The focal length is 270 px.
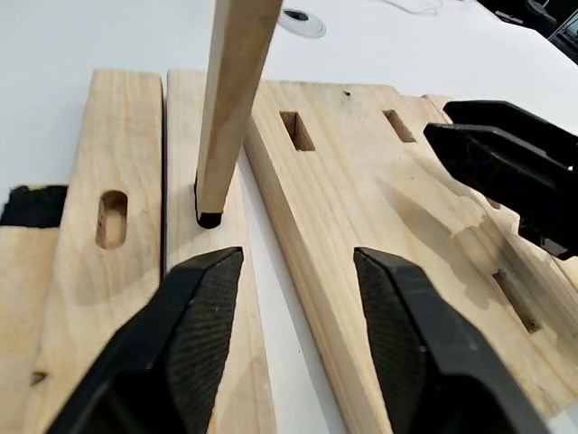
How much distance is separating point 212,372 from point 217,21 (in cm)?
9.0

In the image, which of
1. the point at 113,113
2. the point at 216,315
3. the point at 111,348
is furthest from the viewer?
the point at 113,113

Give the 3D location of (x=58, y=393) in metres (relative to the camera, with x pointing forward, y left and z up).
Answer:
(0.083, 0.073, -0.048)

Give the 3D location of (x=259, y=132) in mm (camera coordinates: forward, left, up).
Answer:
(162, 21, 62)

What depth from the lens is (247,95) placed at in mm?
79

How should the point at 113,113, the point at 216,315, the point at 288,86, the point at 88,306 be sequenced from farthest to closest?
the point at 288,86 > the point at 113,113 > the point at 88,306 > the point at 216,315

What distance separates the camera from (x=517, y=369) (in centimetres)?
12.8

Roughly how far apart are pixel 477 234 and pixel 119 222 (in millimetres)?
197

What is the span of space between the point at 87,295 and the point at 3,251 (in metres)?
0.052

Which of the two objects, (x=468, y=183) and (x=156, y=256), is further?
(x=468, y=183)

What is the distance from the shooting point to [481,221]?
17.7cm

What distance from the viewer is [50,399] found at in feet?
0.268

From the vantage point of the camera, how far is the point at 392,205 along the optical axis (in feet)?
0.530

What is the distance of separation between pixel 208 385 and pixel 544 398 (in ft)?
0.496

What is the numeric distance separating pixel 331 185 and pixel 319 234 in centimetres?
3.6

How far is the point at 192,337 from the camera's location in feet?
0.200

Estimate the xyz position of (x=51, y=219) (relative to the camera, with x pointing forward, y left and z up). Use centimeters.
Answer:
(12.7, 11.3, 0.8)

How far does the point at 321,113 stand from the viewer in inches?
7.38

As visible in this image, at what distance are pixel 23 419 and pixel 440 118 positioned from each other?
0.303 meters

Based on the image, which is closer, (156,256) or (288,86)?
(156,256)

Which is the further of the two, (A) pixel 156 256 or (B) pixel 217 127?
(A) pixel 156 256

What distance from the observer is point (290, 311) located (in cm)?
13.5

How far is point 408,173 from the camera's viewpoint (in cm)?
18.1
